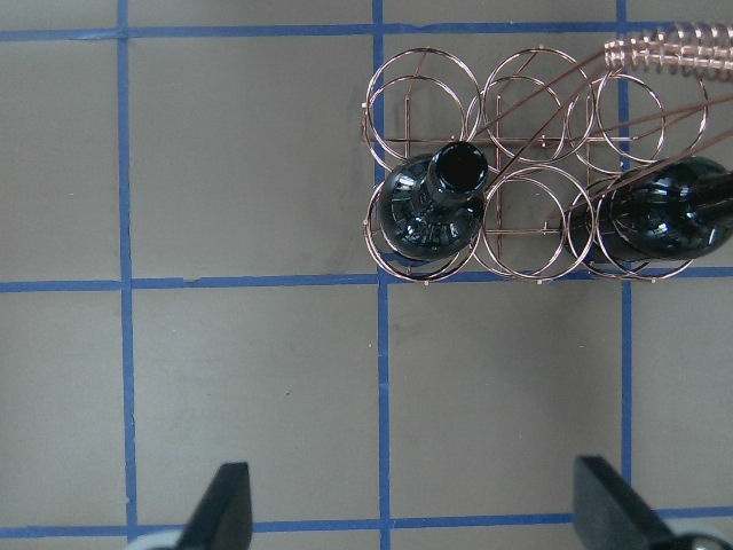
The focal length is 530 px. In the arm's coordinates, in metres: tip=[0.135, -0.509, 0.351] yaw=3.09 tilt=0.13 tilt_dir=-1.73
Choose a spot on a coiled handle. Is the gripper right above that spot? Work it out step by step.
Coiled handle: pixel (691, 48)
Spot straight below the gripper: (378, 346)
Offset right in the picture ≈ 0.106 m
Offset up in the picture ≈ 0.139 m
Picture right, in the arm's axes = (cos(yaw), sin(yaw)) = (cos(3.09), sin(3.09)) = (-0.999, 0.052)
Picture up, in the arm's axes = (-sin(yaw), cos(yaw)) = (-0.052, -0.999)
Move = offset right × picture right + offset up × picture up = 0.106 × (-0.999, 0.052) + 0.139 × (-0.052, -0.999) = (-0.113, -0.133) m
New position = tip + move = (0.135, -0.509) + (-0.113, -0.133) = (0.022, -0.642) m
Distance to move = √((-0.113)² + (-0.133)²) = 0.175 m
Lined up (within 0.02 m)? 0.175 ≥ 0.02, so no
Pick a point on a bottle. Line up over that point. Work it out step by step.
Bottle: pixel (426, 226)
Spot straight below the gripper: (378, 346)
Offset right in the picture ≈ 0.027 m
Offset up in the picture ≈ 0.095 m
Picture right, in the arm's axes = (cos(yaw), sin(yaw)) = (cos(3.09), sin(3.09)) = (-0.999, 0.052)
Picture up, in the arm's axes = (-sin(yaw), cos(yaw)) = (-0.052, -0.999)
Move = offset right × picture right + offset up × picture up = 0.027 × (-0.999, 0.052) + 0.095 × (-0.052, -0.999) = (-0.032, -0.094) m
New position = tip + move = (0.135, -0.509) + (-0.032, -0.094) = (0.103, -0.603) m
Distance to move = √((-0.032)² + (-0.094)²) = 0.099 m
Already lined up (within 0.02 m)? 0.099 ≥ 0.02, so no
